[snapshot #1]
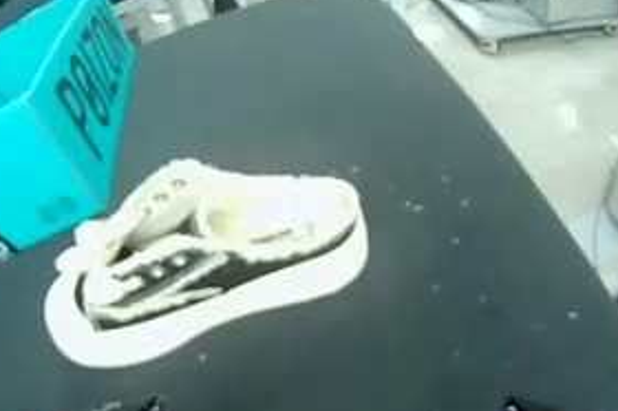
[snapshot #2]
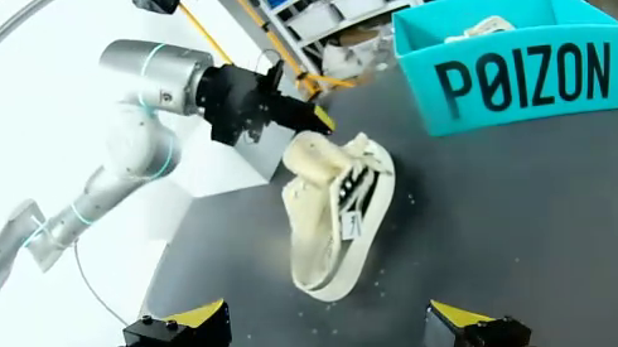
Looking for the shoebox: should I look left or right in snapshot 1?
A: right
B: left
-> B
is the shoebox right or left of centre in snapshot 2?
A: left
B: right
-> B
